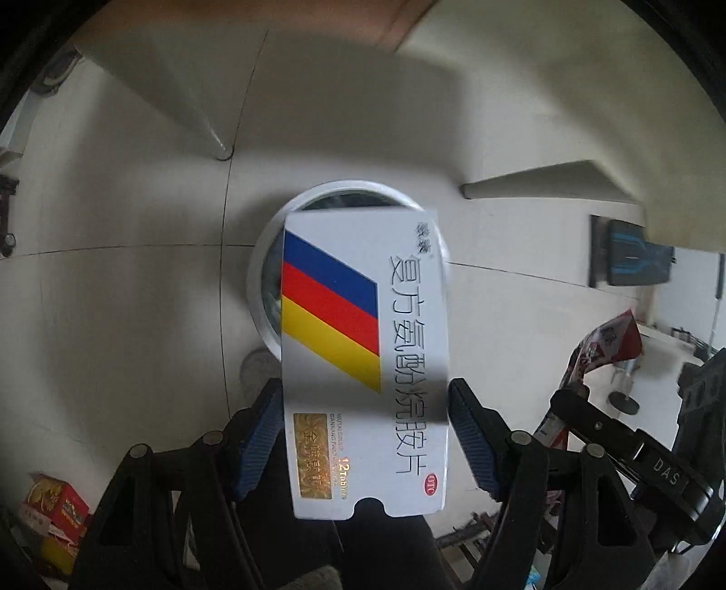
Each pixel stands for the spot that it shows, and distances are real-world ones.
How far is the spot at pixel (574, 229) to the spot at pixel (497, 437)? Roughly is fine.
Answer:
roughly 44 inches
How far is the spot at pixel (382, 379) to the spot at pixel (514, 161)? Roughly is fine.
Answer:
roughly 33 inches
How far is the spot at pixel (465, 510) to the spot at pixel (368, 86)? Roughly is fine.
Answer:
roughly 69 inches
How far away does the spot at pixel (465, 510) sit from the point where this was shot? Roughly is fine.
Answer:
roughly 43 inches
